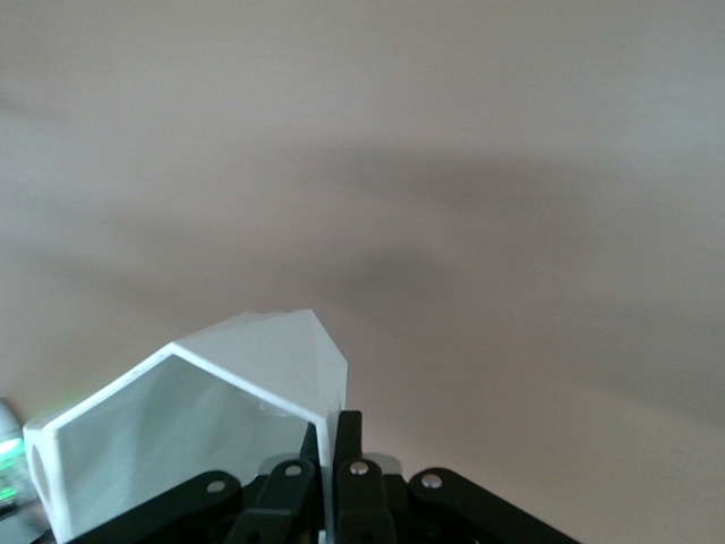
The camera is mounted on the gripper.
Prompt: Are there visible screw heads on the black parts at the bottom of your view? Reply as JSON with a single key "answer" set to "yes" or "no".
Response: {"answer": "yes"}

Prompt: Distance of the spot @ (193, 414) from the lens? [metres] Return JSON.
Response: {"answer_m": 0.188}

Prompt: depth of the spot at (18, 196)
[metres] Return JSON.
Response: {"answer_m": 0.695}

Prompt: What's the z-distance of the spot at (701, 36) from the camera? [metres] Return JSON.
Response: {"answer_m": 0.254}

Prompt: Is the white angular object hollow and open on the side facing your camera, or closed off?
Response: hollow and open

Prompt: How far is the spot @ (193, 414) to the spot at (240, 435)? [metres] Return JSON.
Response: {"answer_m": 0.026}

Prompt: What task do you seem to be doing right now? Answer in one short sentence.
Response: I seem to be holding or moving a white angular hollow object with my black gripper.

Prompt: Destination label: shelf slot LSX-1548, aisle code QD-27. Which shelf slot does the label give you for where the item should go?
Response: LSX-1548

